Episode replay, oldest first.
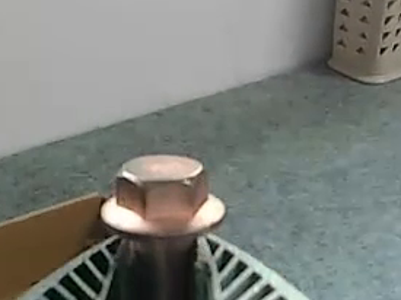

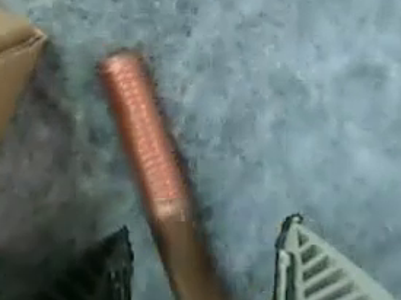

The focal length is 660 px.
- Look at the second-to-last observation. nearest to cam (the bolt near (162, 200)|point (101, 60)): the bolt near (162, 200)
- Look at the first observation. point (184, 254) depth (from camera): 12 cm
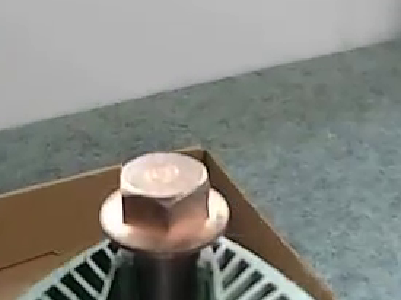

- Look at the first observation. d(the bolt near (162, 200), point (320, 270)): 33 cm
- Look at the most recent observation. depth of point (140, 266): 12 cm
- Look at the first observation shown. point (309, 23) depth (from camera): 68 cm
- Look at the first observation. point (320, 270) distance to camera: 43 cm
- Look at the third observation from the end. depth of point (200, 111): 61 cm
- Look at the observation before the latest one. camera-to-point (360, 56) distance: 14 cm
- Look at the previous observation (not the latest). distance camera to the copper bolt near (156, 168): 14 cm
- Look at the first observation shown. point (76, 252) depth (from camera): 41 cm
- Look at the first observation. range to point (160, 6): 56 cm
